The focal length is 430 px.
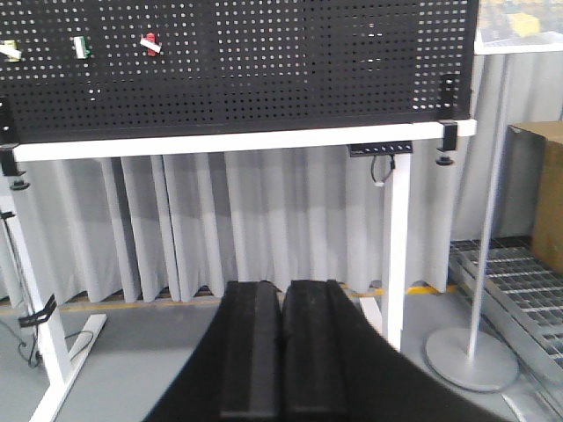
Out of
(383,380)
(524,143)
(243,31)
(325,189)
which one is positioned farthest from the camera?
(524,143)

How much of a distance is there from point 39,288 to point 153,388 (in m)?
0.465

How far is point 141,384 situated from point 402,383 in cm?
152.1

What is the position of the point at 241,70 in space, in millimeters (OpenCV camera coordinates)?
(-76, -244, 842)

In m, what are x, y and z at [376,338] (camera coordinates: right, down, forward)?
(0.018, 0.027, 0.084)

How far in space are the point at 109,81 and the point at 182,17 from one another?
18.7cm

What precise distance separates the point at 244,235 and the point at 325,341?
1636 millimetres

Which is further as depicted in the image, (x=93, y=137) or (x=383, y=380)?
(x=93, y=137)

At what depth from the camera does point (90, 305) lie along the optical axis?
71.24 inches

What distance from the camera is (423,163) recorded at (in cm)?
164.3

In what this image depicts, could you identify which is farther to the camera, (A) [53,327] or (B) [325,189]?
(B) [325,189]

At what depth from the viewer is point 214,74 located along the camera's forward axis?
843 millimetres

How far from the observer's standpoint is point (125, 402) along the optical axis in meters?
1.342

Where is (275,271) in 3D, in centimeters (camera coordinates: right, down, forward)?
(-2.1, 30.4, 178.9)

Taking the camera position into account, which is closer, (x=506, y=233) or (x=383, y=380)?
(x=383, y=380)

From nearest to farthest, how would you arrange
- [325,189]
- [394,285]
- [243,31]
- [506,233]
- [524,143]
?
1. [243,31]
2. [394,285]
3. [325,189]
4. [524,143]
5. [506,233]

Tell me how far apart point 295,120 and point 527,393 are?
110.9cm

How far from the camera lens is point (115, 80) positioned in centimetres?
84.2

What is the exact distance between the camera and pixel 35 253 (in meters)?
1.249

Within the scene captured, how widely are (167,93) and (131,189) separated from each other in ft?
2.808

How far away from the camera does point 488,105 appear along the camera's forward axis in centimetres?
170.0

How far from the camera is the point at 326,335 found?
0.090m

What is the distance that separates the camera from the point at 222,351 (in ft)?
0.272
